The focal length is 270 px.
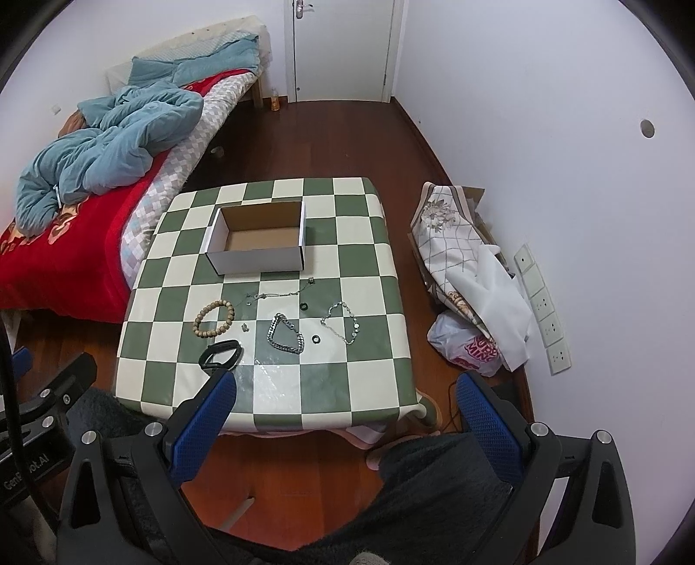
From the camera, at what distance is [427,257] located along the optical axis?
0.87 metres

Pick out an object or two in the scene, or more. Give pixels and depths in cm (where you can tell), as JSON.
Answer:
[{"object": "green-and-cream checkered table", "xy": [322, 391], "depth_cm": 39.6}, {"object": "black wristband", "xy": [219, 354], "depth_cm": 41.2}, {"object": "plastic bag", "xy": [464, 344], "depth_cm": 76.8}, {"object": "thin silver necklace", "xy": [343, 322]}, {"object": "thin chain", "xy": [277, 294]}, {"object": "wooden bead bracelet", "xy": [213, 317]}]

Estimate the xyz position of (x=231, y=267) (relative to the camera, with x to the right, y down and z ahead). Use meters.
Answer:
(-0.216, -0.053, 0.474)

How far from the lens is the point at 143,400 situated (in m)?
0.35

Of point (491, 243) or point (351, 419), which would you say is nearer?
point (351, 419)

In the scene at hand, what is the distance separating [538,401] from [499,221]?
0.69m

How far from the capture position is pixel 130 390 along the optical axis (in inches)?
14.03

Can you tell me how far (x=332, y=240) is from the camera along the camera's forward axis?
546 mm

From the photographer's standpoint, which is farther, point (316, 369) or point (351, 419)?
point (316, 369)

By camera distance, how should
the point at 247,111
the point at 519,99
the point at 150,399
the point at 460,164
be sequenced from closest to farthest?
the point at 150,399 → the point at 519,99 → the point at 460,164 → the point at 247,111

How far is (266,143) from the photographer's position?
1537mm

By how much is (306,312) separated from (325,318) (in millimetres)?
37

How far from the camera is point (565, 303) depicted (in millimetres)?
595

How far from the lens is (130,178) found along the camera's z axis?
0.56 meters

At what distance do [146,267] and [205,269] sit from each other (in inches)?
6.85

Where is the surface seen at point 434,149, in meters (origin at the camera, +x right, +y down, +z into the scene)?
(0.545, -0.895, 1.404)

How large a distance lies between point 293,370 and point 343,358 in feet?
0.27

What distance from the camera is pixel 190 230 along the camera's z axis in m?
0.55
